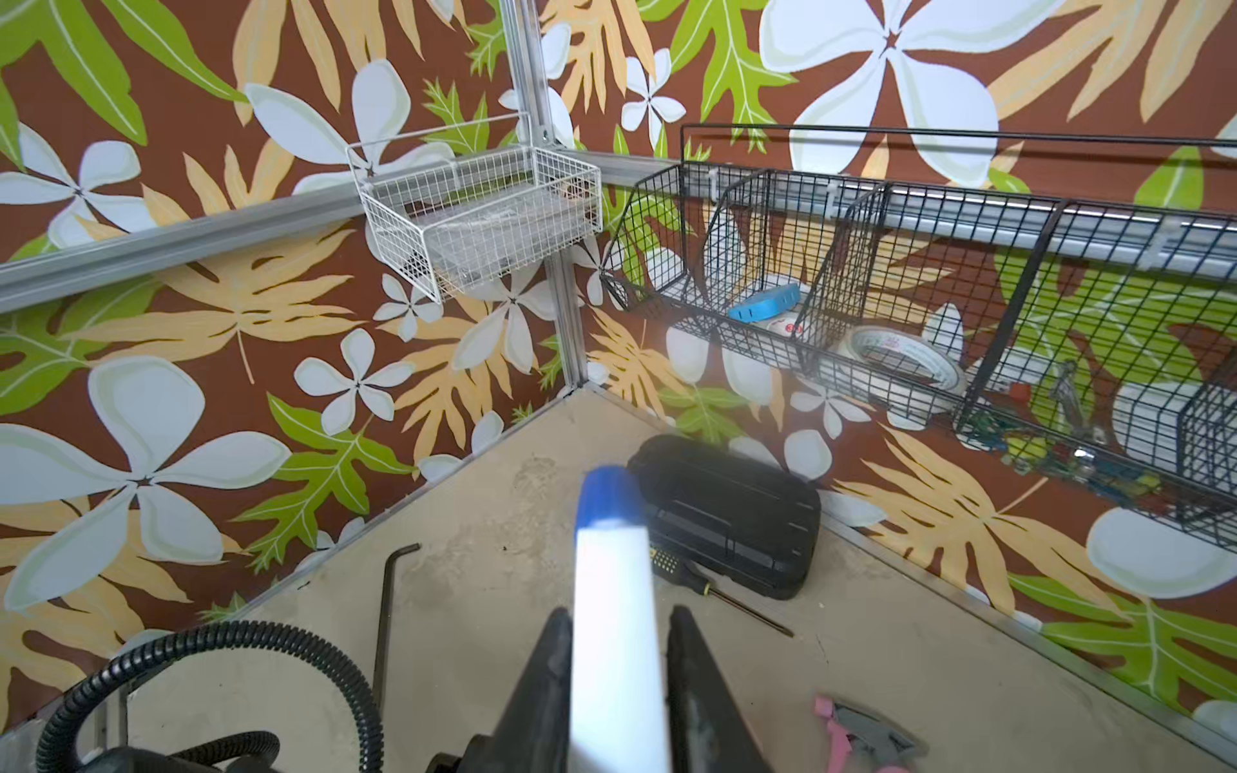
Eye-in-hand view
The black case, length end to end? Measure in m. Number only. 0.24
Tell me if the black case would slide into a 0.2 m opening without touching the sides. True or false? true
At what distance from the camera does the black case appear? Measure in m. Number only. 0.53
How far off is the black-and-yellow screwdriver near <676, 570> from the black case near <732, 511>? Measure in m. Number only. 0.09
